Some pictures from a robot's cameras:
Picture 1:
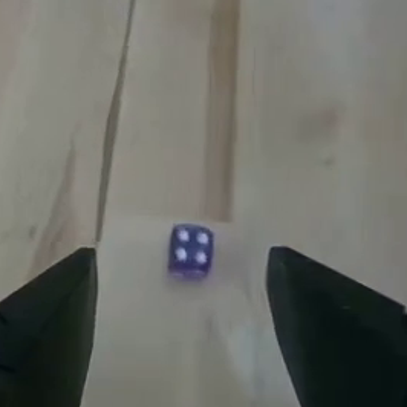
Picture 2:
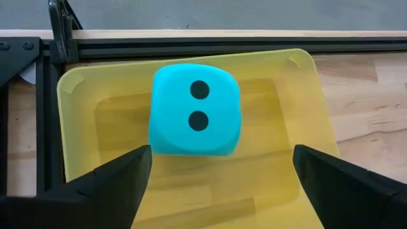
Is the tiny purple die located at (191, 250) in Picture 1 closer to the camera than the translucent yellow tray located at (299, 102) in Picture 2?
Yep
